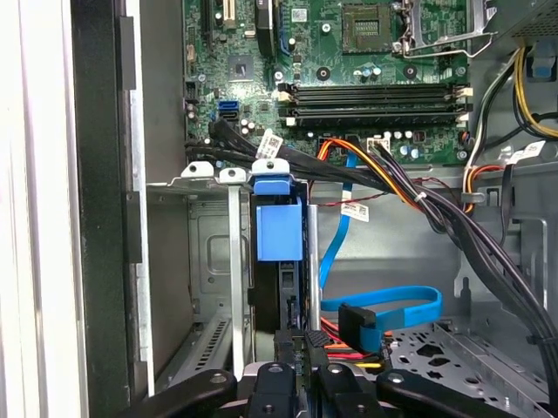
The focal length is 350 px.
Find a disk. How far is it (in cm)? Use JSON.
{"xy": [279, 233], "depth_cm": 16.2}
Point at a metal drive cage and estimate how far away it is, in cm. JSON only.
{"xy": [236, 270], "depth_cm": 16.6}
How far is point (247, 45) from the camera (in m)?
0.300
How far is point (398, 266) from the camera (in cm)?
32.2
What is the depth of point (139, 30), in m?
0.152
